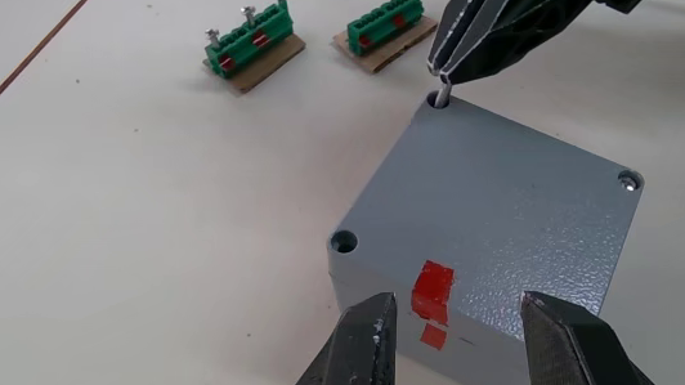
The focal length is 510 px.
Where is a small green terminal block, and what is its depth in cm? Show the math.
Location: (377, 27)
Edges: (378, 7), (396, 35)
Apparent span = √((396 - 378)² + (35 - 7)²) = 33 px
Real span ≈ 1.5 cm
Distance from the camera = focal length × real span / apparent span = 510 × 1.5 / 33 = 23.2 cm
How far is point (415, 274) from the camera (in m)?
0.14
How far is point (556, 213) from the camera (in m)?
0.15
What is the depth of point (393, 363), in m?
0.08
